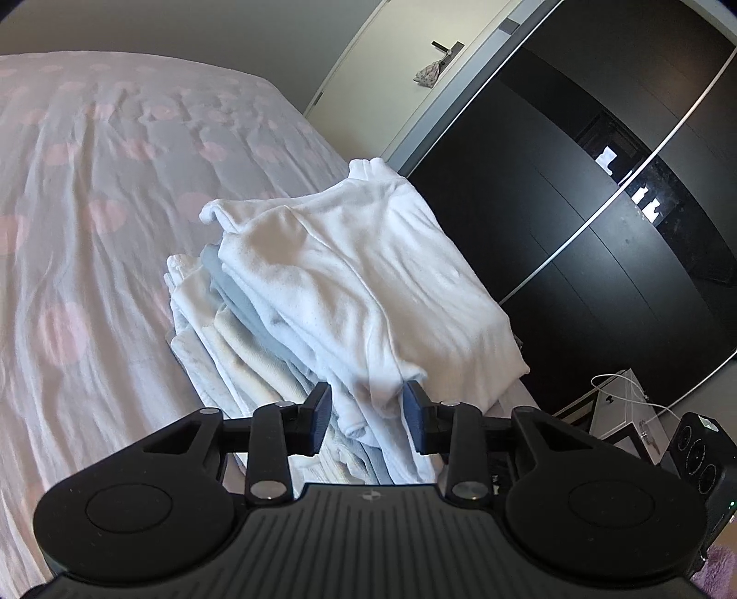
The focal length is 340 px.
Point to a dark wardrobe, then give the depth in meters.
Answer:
[599,208], 1.181 meters

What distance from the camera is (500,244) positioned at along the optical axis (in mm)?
1528

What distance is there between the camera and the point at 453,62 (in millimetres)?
1420

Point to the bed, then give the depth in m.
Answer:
(92,231), 0.307 m

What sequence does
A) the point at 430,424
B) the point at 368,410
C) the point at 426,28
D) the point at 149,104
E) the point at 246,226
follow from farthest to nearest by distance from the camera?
the point at 426,28 > the point at 149,104 > the point at 246,226 > the point at 368,410 > the point at 430,424

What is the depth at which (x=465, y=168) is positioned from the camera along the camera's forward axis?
1.573 metres

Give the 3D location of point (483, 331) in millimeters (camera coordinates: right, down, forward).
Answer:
(94, 19, 276)

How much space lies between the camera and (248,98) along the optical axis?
31.89 inches

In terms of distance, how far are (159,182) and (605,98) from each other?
1.650 m

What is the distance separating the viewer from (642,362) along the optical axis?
1.147 m

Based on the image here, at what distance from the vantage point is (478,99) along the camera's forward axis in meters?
1.437

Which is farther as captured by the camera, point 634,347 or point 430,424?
point 634,347

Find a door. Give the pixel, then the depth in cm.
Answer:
(438, 69), 148.6 cm

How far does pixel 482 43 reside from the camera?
128.7 centimetres

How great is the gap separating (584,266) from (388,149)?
122.2 centimetres

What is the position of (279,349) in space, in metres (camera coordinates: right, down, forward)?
(-0.061, 0.028, 0.228)

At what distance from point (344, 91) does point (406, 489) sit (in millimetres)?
2402

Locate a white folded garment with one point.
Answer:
(369,277)

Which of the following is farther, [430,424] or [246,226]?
[246,226]

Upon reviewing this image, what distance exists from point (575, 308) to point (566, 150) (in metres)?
0.698

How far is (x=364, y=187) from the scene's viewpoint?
0.342m
